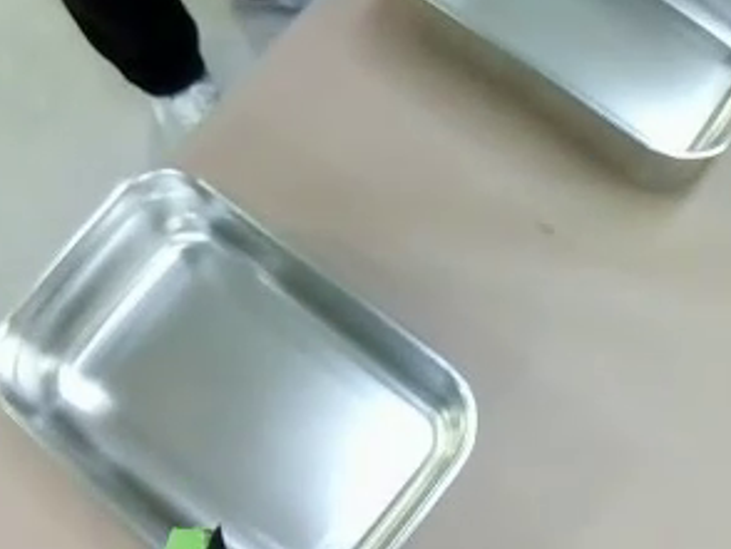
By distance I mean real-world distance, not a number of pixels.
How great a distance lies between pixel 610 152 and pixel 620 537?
0.178 m

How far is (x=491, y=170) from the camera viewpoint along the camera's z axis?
0.431 m

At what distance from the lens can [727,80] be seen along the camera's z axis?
43.7cm

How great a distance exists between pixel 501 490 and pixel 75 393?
19.9cm

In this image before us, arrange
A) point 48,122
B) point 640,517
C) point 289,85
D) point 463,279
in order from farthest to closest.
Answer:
point 48,122, point 289,85, point 463,279, point 640,517

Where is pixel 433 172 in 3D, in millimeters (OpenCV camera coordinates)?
(33, -49, 432)

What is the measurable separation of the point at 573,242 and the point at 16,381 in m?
0.260

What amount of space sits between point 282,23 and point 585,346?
3.989 feet

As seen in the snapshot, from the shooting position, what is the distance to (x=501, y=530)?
0.381 meters

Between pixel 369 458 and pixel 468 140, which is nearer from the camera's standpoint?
pixel 369 458

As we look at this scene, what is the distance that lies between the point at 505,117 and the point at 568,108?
0.148 feet

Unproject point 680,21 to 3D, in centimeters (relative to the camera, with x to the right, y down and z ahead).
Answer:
(16.6, -13.6, 44.8)

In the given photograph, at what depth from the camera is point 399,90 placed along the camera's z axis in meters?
0.445

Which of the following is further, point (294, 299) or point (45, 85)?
point (45, 85)

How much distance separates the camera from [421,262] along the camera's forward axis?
0.420 m

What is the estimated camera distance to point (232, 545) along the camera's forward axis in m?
0.380

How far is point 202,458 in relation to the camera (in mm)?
395

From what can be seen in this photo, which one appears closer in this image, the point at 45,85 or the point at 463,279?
the point at 463,279

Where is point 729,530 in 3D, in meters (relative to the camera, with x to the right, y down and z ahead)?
(0.164, 0.116, 0.374)

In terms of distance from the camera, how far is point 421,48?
0.451 meters

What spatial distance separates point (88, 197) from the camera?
1461mm

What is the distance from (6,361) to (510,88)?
0.864 feet

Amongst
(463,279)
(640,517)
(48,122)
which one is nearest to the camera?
(640,517)
